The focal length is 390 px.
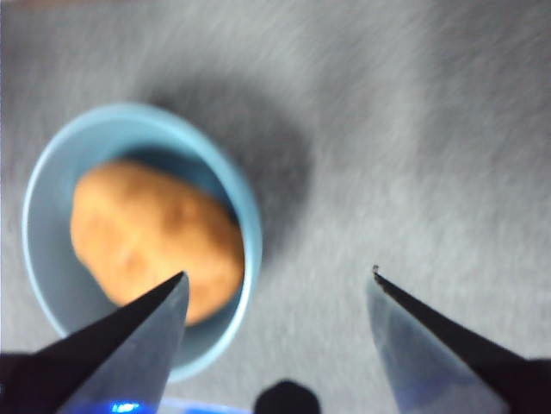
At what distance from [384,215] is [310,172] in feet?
0.144

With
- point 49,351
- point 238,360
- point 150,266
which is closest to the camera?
point 49,351

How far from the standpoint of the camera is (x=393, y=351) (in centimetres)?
11.0

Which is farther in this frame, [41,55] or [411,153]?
[41,55]

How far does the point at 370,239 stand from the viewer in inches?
7.87

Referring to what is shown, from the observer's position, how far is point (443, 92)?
18.1cm

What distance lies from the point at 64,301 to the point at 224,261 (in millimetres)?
90

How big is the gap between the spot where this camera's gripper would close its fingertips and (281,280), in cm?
8.6

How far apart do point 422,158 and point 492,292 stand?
0.236ft

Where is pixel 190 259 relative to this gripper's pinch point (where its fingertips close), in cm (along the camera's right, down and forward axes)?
(-4.0, -0.2, 3.8)

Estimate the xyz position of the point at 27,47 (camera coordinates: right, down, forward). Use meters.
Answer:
(-0.162, -0.101, 0.248)

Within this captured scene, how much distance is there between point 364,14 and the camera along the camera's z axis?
0.186 meters

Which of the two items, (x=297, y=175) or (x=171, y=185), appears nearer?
(x=171, y=185)

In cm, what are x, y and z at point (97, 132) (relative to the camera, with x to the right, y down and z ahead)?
(-8.5, -3.4, 18.0)

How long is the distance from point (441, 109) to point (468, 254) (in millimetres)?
70

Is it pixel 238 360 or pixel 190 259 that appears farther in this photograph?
pixel 238 360

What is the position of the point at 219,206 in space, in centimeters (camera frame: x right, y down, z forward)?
(-3.1, 0.0, 18.8)

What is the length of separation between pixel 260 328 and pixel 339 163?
0.105 metres

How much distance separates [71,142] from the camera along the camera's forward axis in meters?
0.181

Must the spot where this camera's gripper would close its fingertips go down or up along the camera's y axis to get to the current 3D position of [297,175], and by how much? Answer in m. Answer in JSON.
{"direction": "up", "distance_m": 0.042}

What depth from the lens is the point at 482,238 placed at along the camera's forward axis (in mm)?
184

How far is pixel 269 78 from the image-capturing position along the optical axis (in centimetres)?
20.4

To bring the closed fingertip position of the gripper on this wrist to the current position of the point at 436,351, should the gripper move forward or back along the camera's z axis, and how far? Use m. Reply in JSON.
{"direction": "back", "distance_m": 0.045}

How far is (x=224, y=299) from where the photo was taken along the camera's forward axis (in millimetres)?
183

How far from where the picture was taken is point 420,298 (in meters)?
0.196

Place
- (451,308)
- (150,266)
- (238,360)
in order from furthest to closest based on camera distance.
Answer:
(238,360), (451,308), (150,266)

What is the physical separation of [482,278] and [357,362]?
0.078m
